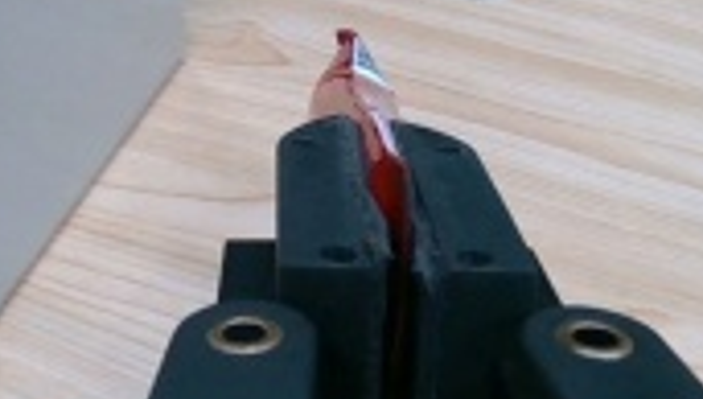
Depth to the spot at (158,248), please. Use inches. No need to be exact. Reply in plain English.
The estimated depth of the spot at (158,248) from the camera is 10in.
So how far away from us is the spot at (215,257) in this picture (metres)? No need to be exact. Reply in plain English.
The z-distance from the camera to the spot at (215,257) is 0.25m.
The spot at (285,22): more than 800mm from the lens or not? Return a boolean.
false
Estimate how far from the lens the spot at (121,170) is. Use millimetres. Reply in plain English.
The camera is separated from the spot at (121,170) by 268mm.
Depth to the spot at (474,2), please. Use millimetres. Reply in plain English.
From the viewpoint of this photo, the spot at (474,2) is 343mm away.
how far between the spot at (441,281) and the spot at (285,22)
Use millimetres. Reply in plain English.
The actual distance between the spot at (441,281) and the spot at (285,22) is close to 259mm.
